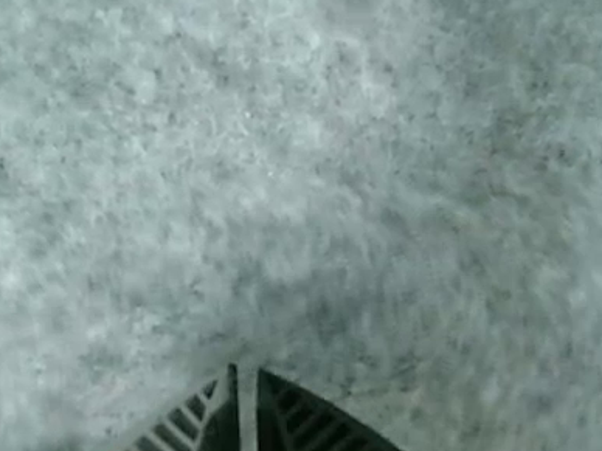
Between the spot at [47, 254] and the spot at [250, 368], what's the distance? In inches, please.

1.7in

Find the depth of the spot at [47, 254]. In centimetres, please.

12.4cm

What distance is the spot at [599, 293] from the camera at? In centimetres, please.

14.7cm

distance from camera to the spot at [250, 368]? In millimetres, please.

135mm

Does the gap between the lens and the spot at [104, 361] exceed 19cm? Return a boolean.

false

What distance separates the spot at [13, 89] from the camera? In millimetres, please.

118mm

